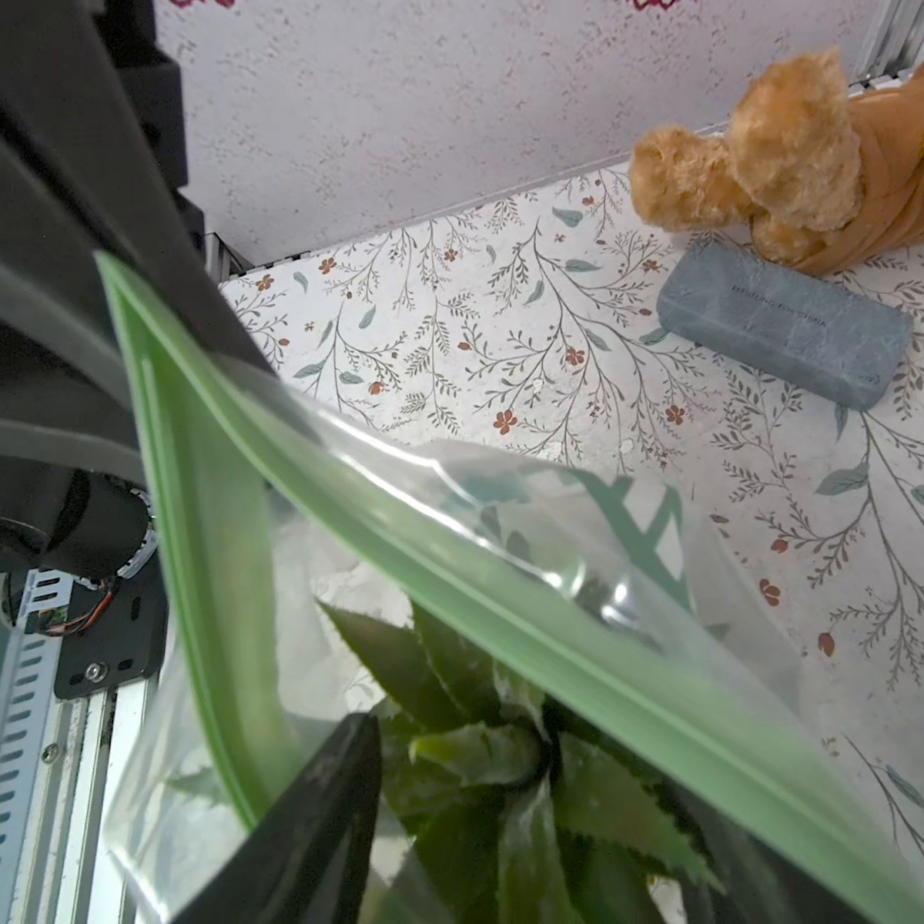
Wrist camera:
If you swept your eyes up from the bottom edge of the picture, which of the green zip strip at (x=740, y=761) or the grey block at (x=776, y=319) would you come to first?
Answer: the green zip strip
With 12 o'clock as straight ahead, which is closer to the direction of the brown teddy bear for a viewer at the camera looking where it looks: 9 o'clock or 3 o'clock?
Answer: 3 o'clock
Going from the top of the image toward the bottom, which do you get to later: the green zip strip or the grey block at (x=776, y=319)?
Answer: the green zip strip
